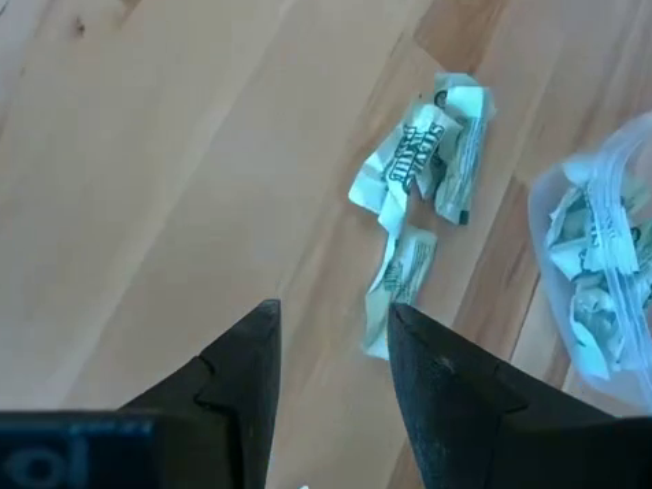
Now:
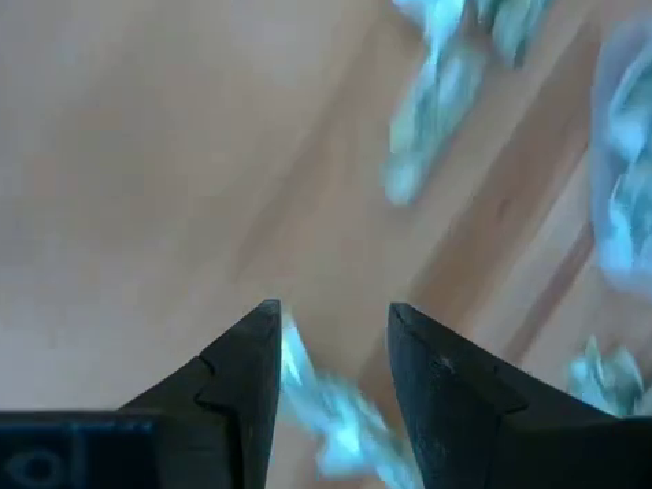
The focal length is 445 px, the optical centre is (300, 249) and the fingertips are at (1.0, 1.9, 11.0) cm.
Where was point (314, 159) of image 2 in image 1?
[306, 334]
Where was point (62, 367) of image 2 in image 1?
out of view
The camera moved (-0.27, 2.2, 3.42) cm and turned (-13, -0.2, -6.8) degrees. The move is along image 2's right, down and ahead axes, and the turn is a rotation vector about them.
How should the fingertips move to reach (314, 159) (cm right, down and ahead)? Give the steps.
In image 1: (306, 334)
Lens distortion: small
Corrected for the turn = (306, 334) rotated by (13, 0.2, 6.8) degrees = (303, 232)
Disparity in y = 232 − 159 = 73 px
Pixels from centre = 232 − 249 = -17 px
Depth = (focal length × move down − pixels from centre × move ahead) / disparity = (445 × 2.2 − (-17) × 3.42) / 73 = (979 − (-58.14)) / 73 = 1037.14 / 73 = 14.2 cm
Right of the camera = (x − centre x) × depth / focal length = (314 − 300) × 14.2 / 445 = 0.4 cm
Down from the camera = (y − centre y) × depth / focal length = (159 − 249) × 14.2 / 445 = -2.9 cm
Offset = (right, down, depth) − fingertips = (0.4, -2.9, 14.2) − (1.0, 1.9, 11.0) = (-0.6, -4.8, 3.2) cm
Would closing now pinch that exact spot? no
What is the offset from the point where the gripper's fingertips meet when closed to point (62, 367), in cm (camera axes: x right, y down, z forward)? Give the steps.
In image 1: out of view, so can't triangulate
Depth ≈ 13.0 cm
Right of the camera = (x − centre x) × depth / focal length = (62 − 300) × 13.0 / 445 = -7.0 cm
Down from the camera = (y − centre y) × depth / focal length = (367 − 249) × 13.0 / 445 = 3.4 cm
Offset = (right, down, depth) − fingertips = (-7.0, 3.4, 13.0) − (1.0, 1.9, 11.0) = (-8.0, 1.5, 2.0) cm
Would closing now pinch that exact spot? no
